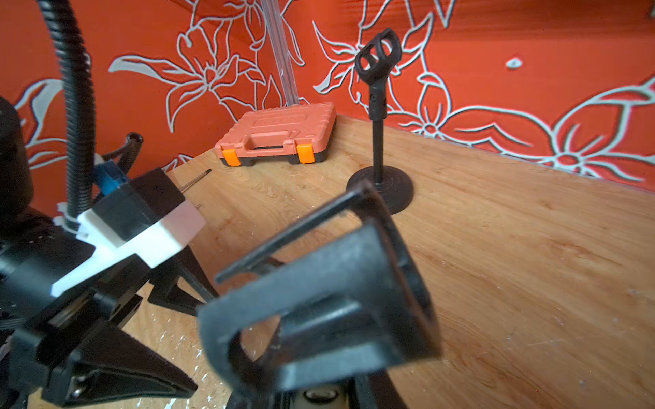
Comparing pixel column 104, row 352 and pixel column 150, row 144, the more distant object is pixel column 150, row 144.
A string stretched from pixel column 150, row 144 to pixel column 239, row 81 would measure 306 mm.
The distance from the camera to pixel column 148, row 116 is 592 mm.
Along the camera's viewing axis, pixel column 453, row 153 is 448 mm out.
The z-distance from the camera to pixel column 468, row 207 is 348 mm.
